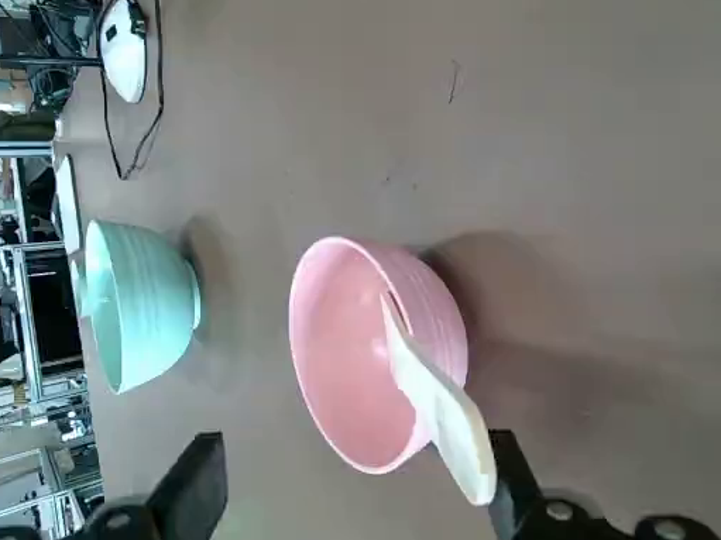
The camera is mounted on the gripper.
### Which object, the pink bowl seen at (360, 354) or the light wooden spoon seen at (436, 403), has more distance to the camera?
The pink bowl.

### Depth to the point at (356, 268), please.
Approximately 0.307 metres.

### Camera distance of the point at (305, 291)?
Approximately 0.317 metres.

